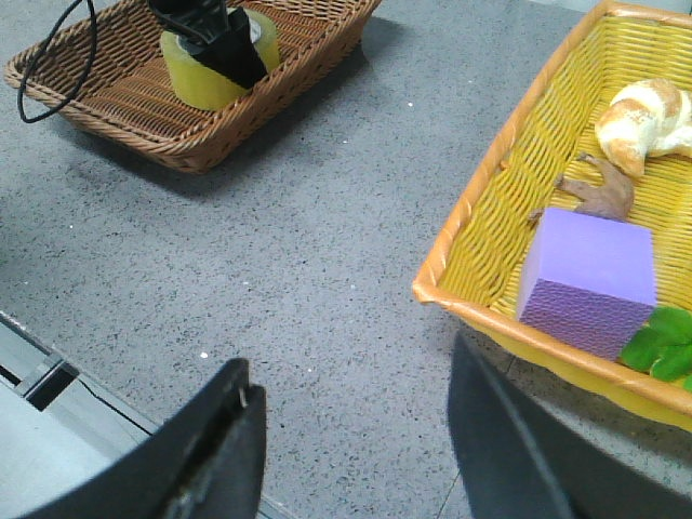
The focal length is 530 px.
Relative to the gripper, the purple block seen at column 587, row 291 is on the right.
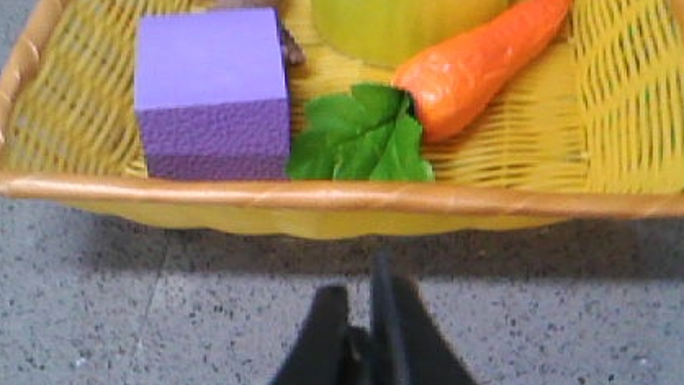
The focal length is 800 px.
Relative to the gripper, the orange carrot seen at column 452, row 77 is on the right.
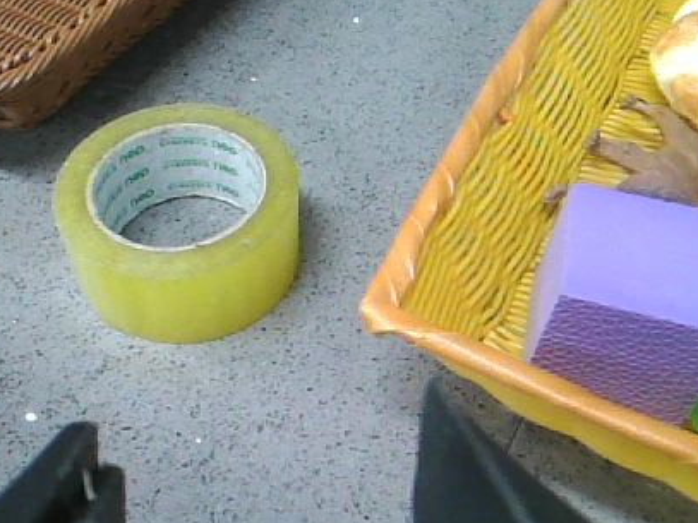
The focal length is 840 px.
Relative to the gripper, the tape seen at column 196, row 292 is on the left.
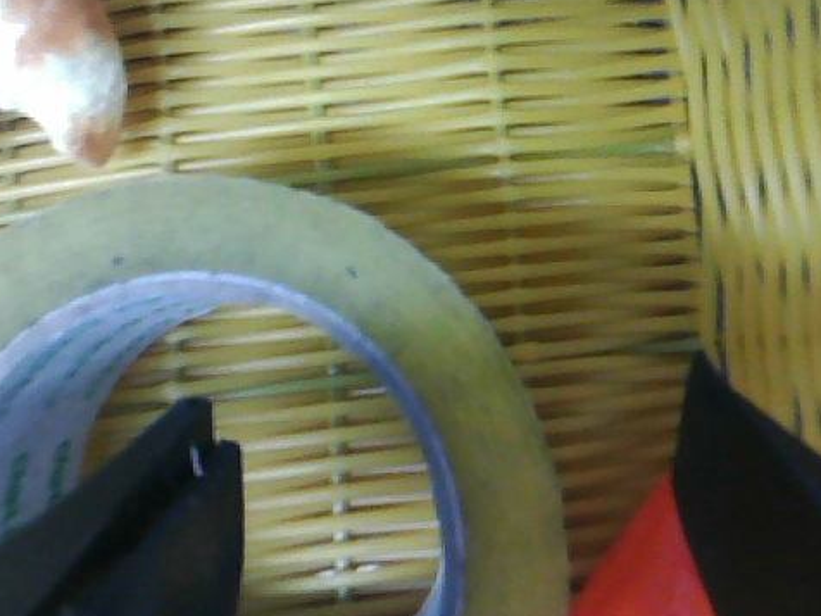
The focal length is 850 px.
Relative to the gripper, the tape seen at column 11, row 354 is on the left.
